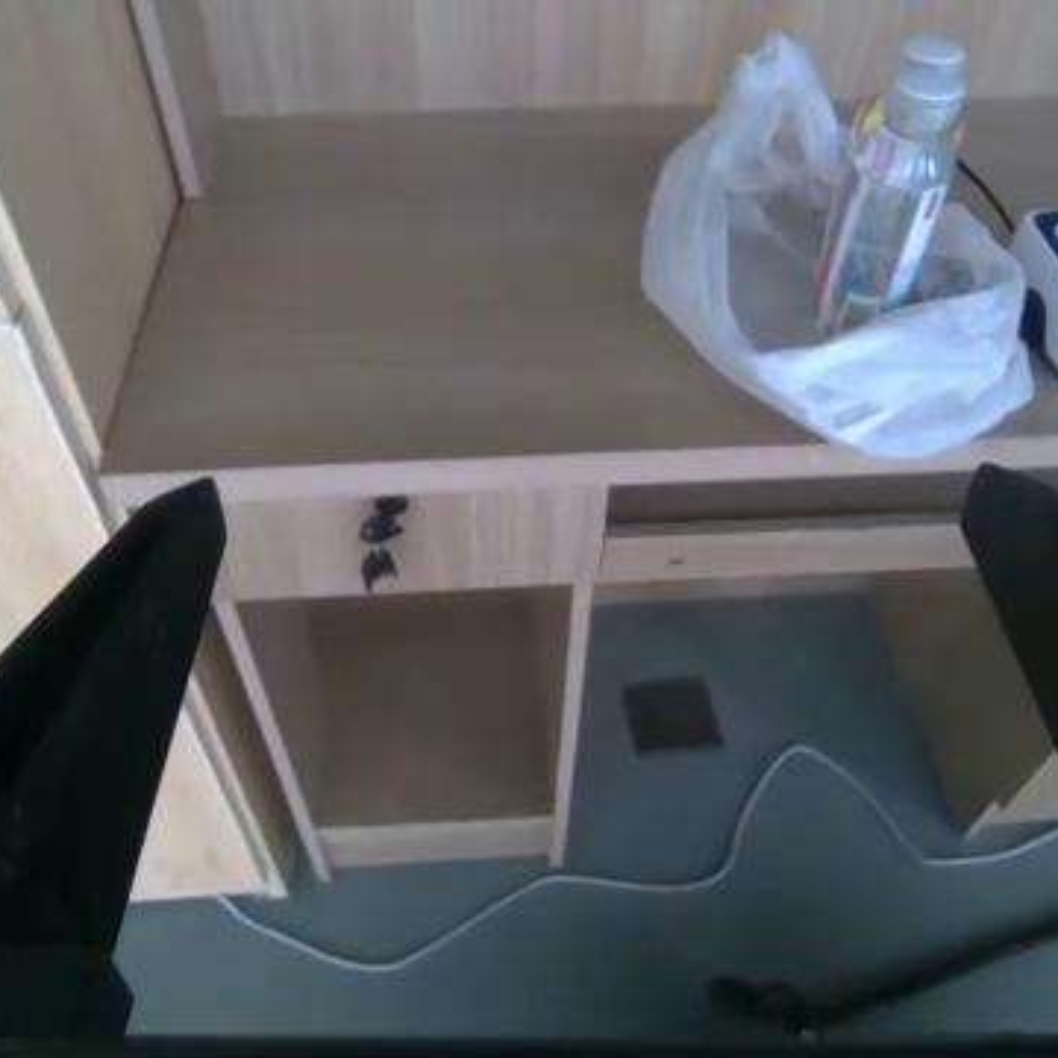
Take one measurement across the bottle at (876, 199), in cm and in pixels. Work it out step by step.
Real span ≈ 5.6 cm
Edges: (842, 189), (935, 218)
Span in the image = √((935 - 842)² + (218 - 189)²) = 97 px
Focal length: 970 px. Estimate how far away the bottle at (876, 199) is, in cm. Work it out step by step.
Distance = focal length × real span / span in the image = 970 × 5.6 / 97 = 56.0 cm
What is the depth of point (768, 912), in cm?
107.5
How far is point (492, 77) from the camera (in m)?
0.854
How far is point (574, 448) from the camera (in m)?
0.610
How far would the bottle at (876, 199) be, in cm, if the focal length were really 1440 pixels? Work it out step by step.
Distance = focal length × real span / span in the image = 1440 × 5.6 / 97 = 83.1 cm
